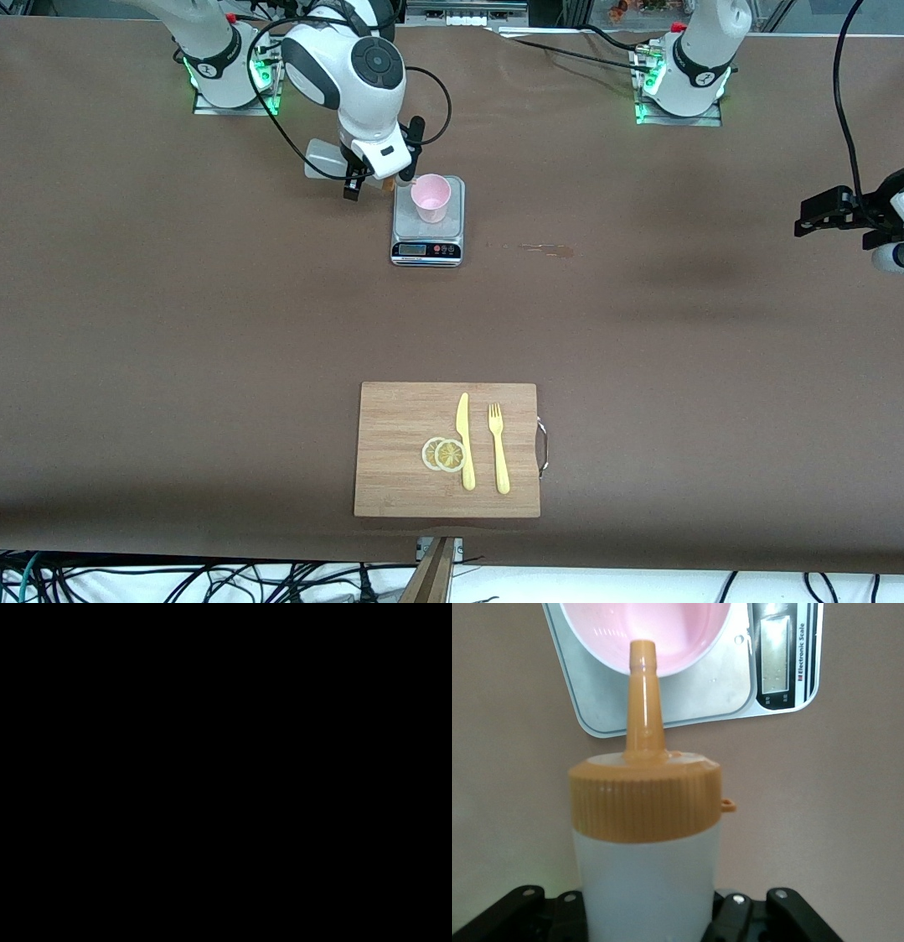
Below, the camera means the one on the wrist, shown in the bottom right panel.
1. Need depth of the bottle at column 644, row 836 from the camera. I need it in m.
0.074 m
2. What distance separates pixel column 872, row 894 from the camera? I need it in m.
0.321 m
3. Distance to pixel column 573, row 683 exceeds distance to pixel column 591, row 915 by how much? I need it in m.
0.122 m
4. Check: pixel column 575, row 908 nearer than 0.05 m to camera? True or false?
False
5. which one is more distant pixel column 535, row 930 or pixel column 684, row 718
Pixel column 684, row 718
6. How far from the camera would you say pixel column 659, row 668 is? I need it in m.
0.187 m
